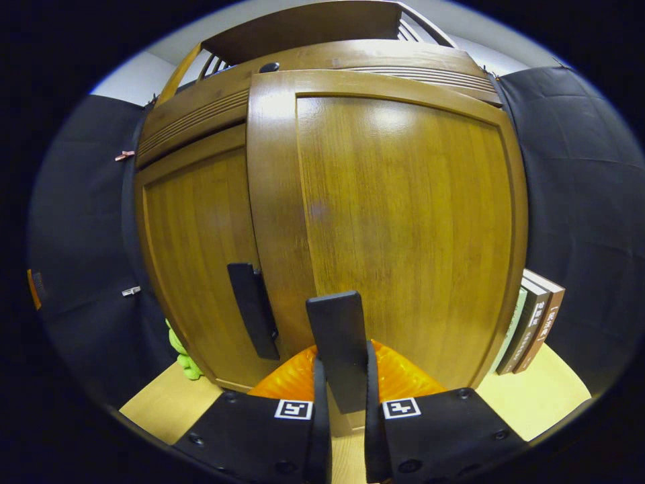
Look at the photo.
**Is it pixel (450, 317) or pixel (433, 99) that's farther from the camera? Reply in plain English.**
Pixel (450, 317) is further.

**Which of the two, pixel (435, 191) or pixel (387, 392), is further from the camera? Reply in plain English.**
I think pixel (435, 191).

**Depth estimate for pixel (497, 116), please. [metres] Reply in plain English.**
About 0.142 meters from the camera.

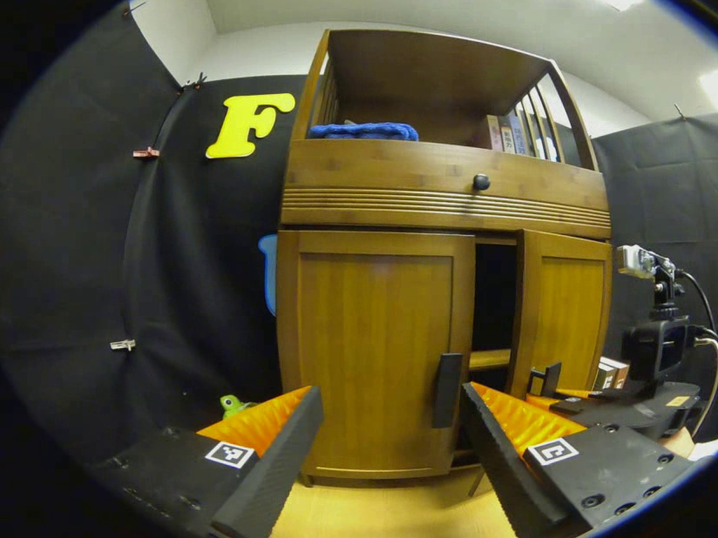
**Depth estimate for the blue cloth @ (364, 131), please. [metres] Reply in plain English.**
About 0.427 meters from the camera.

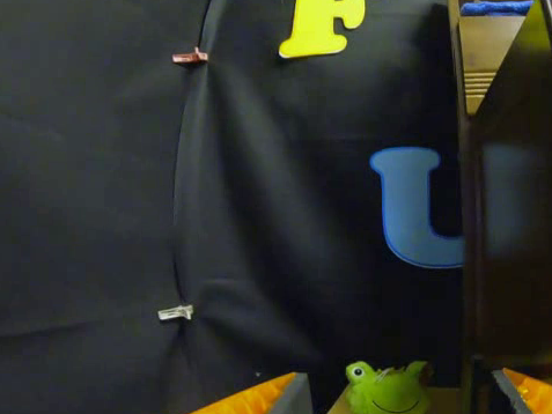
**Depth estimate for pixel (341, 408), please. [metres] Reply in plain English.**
About 0.710 meters from the camera.

